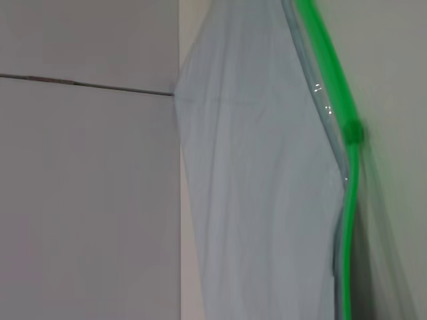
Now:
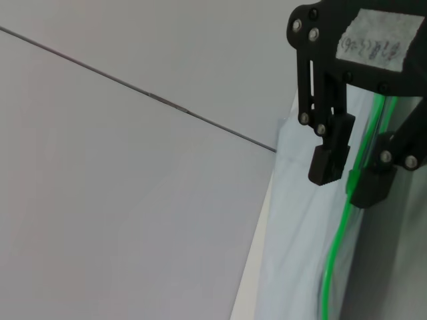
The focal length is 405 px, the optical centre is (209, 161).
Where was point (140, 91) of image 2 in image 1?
[16, 76]
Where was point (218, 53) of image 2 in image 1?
[86, 13]
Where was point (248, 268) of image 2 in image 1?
[182, 212]
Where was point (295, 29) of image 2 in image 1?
out of view
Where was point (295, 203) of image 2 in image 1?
[202, 140]
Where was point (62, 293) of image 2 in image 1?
[9, 295]
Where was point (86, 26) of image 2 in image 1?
out of view
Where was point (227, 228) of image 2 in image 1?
[152, 182]
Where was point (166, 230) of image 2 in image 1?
[92, 204]
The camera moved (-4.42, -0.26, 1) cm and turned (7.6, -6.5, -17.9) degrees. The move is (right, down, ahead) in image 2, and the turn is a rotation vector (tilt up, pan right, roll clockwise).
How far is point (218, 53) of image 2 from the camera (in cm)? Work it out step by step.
Match in image 1: (86, 13)
Lens distortion: small
With the camera's turn undone = (86, 13) rotated by (-7.6, 6.5, 17.9) degrees = (178, 52)
Disparity in x = 178 - 218 = -40 px
Pixels from centre = 178 - 209 = -31 px
Depth = (focal length * move right - pixels from centre * move ahead) / disparity = (405 * (-4.42) - (-31) * 1) / (-40) = (-1790.1 - (-31)) / (-40) = -1759.1 / (-40) = 44.0 cm
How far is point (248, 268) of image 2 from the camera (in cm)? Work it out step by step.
Match in image 1: (182, 212)
Lens distortion: small
With the camera's turn undone = (182, 212) rotated by (-7.6, 6.5, 17.9) degrees = (204, 263)
Disparity in x = 204 - 248 = -44 px
Pixels from centre = 204 - 209 = -5 px
Depth = (focal length * move right - pixels from centre * move ahead) / disparity = (405 * (-4.42) - (-5) * 1) / (-44) = (-1790.1 - (-5)) / (-44) = -1785.1 / (-44) = 40.6 cm
